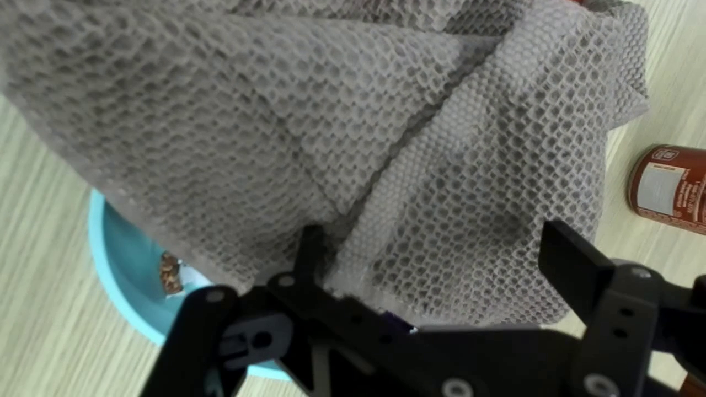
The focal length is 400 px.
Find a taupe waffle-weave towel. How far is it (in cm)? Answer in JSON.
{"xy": [398, 122], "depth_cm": 14.7}
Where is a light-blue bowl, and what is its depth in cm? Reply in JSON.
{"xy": [126, 252], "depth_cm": 15.3}
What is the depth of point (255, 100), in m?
0.120
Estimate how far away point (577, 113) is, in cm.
15.2
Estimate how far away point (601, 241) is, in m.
0.308
